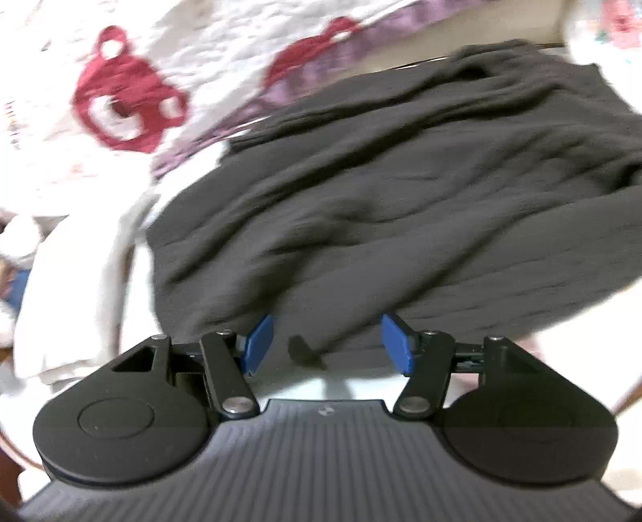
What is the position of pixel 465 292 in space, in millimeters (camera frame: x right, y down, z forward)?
(97, 28, 190)

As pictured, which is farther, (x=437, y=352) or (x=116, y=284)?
(x=116, y=284)

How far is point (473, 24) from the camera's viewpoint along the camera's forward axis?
1.190 feet

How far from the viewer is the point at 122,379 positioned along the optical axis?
0.060 metres

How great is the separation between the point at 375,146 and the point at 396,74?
0.520 feet

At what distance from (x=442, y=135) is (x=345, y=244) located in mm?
149

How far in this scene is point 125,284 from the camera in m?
0.343

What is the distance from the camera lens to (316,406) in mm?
61

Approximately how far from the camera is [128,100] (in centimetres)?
38.6

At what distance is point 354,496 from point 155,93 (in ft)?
1.790

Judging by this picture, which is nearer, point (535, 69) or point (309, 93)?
point (535, 69)

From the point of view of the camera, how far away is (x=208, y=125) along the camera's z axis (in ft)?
1.505

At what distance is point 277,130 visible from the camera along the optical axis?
31.6 centimetres

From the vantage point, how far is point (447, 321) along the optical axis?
7.19 inches

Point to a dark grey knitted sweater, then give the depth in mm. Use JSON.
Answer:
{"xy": [381, 193], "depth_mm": 249}

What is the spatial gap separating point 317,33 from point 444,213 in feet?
1.149

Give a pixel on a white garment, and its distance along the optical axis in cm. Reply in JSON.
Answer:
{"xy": [72, 289], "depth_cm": 26.0}

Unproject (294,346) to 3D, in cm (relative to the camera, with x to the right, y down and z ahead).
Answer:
(-2.0, 6.5, 20.0)
